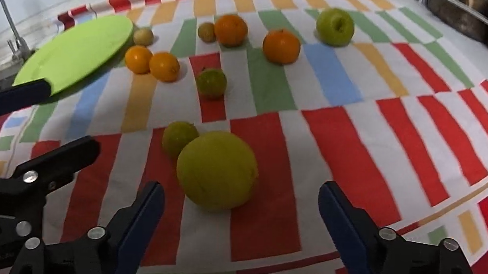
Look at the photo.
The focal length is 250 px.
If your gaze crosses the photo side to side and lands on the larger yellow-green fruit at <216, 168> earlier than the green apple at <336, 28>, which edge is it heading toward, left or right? right
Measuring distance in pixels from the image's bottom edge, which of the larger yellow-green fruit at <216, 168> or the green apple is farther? the green apple
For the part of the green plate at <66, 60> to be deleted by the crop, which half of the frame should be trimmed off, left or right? left
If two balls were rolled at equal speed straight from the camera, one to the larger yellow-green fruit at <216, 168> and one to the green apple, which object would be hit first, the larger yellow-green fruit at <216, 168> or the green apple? the larger yellow-green fruit
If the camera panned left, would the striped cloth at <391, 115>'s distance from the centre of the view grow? yes
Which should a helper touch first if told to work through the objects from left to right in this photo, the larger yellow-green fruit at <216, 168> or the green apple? the larger yellow-green fruit
